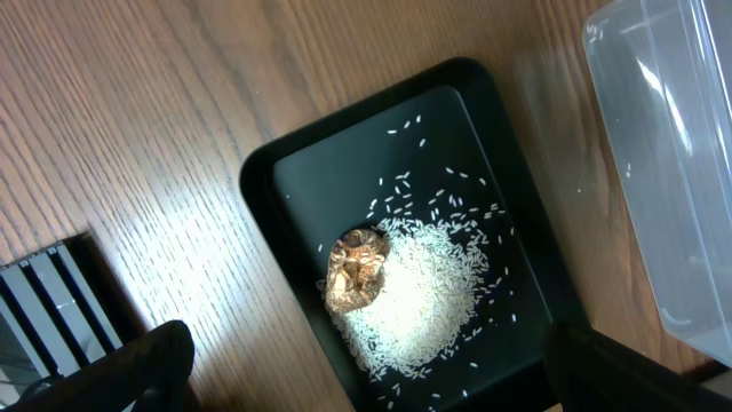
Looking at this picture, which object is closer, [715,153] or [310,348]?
[715,153]

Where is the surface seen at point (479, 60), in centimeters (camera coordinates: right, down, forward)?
(8.7, -11.5, 29.1)

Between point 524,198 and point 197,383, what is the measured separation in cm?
29.6

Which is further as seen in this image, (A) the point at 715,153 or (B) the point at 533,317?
(B) the point at 533,317

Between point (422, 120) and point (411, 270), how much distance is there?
11.8 cm

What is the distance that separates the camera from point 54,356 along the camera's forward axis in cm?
26.0

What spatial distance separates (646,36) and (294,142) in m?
0.249

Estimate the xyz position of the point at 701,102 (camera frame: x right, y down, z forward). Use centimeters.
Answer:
(20.3, -6.3, 22.4)

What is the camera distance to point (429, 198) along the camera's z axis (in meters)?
0.295

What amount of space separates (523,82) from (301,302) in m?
0.242

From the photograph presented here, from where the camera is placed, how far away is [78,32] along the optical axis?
0.256m

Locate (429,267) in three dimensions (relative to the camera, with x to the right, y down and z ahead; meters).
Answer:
(0.049, 0.049, 0.299)

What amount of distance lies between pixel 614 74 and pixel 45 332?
0.459 metres

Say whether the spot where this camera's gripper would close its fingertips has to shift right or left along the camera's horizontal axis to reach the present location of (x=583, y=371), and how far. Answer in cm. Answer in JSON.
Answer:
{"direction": "right", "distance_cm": 4.7}

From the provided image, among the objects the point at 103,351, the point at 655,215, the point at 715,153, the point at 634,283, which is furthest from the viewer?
the point at 634,283

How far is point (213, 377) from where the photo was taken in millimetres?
294

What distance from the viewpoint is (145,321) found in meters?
0.283

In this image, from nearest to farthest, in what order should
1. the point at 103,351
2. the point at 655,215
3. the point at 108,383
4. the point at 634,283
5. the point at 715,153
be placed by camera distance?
the point at 108,383 → the point at 715,153 → the point at 103,351 → the point at 655,215 → the point at 634,283

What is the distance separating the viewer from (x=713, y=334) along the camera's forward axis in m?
0.284

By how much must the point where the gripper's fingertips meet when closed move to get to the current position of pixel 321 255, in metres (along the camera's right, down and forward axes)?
(-0.035, 0.005, 0.195)

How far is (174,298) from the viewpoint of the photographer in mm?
284

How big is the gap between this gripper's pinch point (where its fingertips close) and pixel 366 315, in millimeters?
208

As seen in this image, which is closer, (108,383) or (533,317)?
(108,383)

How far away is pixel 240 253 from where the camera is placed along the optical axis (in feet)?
0.937

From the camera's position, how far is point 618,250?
32.2 cm

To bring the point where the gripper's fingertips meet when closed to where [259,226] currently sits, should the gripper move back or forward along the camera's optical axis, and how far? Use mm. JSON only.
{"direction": "forward", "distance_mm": 159}

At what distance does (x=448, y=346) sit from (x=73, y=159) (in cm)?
32.1
